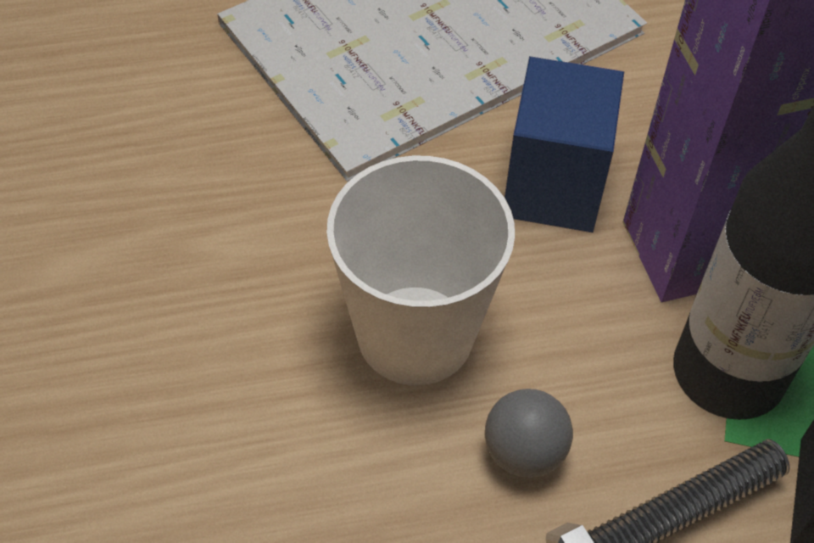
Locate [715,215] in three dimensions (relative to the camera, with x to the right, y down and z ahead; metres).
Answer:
(0.153, -0.027, 0.591)

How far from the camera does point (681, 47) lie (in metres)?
0.557

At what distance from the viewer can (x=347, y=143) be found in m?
0.698

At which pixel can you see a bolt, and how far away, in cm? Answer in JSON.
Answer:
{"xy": [686, 500], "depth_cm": 56.0}

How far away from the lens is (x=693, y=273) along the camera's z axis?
0.633 m

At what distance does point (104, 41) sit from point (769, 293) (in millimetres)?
447

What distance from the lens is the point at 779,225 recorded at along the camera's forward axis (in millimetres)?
494

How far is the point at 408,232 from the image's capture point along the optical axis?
617 mm

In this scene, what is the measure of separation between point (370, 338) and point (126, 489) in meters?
0.140

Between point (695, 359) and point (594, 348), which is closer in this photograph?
point (695, 359)

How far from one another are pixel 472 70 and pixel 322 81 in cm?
9.2

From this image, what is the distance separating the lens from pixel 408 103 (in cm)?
71.7

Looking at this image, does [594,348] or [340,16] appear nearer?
[594,348]

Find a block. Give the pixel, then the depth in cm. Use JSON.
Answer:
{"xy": [563, 143], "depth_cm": 62.1}

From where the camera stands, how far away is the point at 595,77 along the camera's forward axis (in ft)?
2.120

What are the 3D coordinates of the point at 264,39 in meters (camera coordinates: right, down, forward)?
(-0.089, -0.145, 0.745)

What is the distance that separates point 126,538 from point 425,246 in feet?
0.681

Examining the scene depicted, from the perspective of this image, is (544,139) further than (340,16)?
No

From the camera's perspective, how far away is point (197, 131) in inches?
28.11
